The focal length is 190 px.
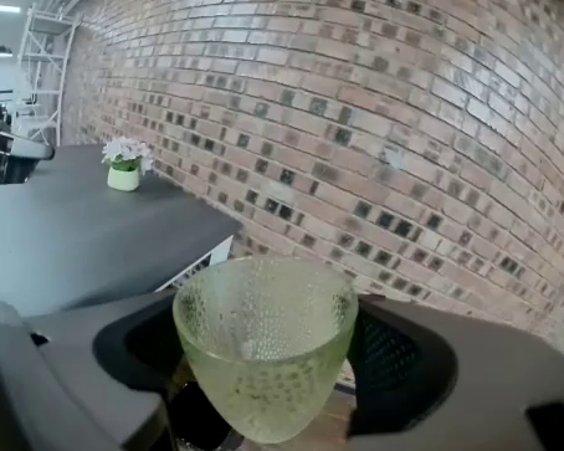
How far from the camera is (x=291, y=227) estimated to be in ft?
2.18

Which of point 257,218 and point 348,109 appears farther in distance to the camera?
point 257,218

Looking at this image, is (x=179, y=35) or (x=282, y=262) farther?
(x=179, y=35)

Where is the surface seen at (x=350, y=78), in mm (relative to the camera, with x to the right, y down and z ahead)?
(210, -415, 431)

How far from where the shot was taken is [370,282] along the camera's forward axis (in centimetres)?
64.4

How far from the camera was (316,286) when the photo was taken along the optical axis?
0.10m

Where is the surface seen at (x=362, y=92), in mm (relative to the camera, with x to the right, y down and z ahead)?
(239, -372, 439)

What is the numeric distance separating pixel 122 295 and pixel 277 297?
41.3cm

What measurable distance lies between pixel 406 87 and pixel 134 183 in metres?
1.00

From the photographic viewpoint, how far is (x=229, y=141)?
0.62 meters

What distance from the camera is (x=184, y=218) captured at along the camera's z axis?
0.61 m

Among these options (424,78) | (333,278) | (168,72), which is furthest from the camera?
(168,72)

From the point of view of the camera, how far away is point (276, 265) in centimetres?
10.3

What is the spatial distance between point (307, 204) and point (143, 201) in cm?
59.7

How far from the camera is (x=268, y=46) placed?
17.73 inches

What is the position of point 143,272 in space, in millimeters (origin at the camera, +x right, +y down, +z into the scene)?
(-326, 122, 379)

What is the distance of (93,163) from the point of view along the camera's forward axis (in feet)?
2.09

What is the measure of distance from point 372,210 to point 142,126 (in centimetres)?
111.4

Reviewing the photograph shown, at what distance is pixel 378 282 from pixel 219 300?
677 millimetres

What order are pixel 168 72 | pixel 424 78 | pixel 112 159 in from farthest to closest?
pixel 168 72 → pixel 112 159 → pixel 424 78

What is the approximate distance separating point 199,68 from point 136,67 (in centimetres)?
51.8

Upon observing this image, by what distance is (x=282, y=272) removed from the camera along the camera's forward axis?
10.3 cm
